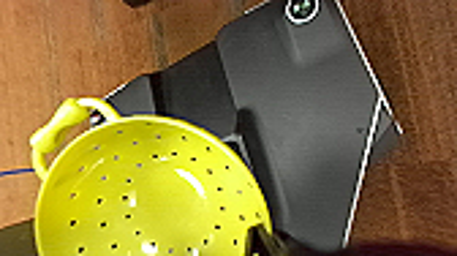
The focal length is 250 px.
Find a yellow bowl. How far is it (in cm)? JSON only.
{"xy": [142, 200], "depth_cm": 15.8}
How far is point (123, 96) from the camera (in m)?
0.62
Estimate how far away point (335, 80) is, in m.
0.40
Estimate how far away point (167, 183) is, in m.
0.16
